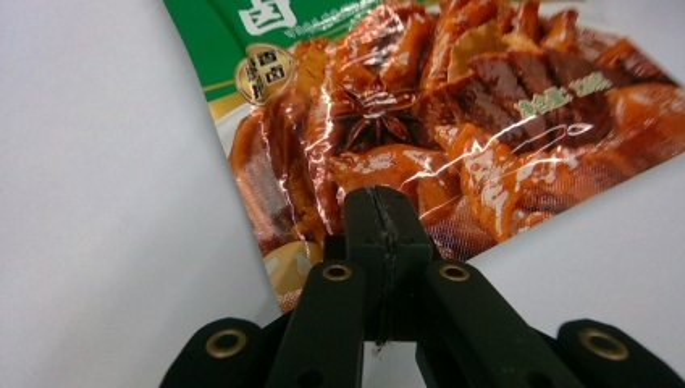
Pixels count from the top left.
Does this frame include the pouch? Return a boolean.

true

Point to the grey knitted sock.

no grey knitted sock in this image

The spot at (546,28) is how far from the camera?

143 mm

